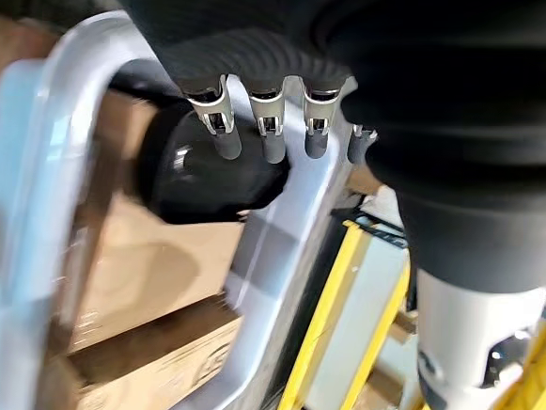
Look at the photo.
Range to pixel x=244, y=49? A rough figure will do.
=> 0.08 m.
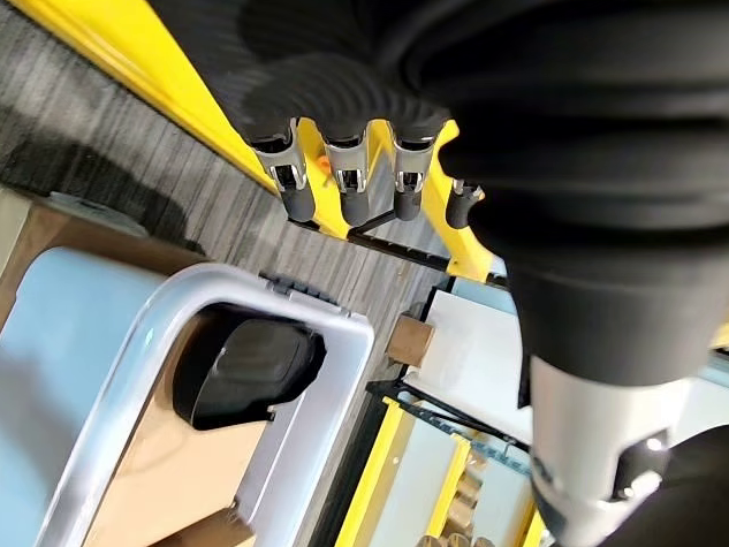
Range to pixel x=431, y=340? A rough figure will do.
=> 1.28 m.
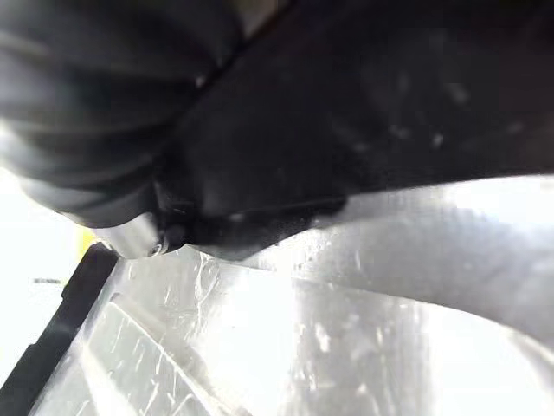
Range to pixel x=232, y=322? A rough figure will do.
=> 0.10 m.
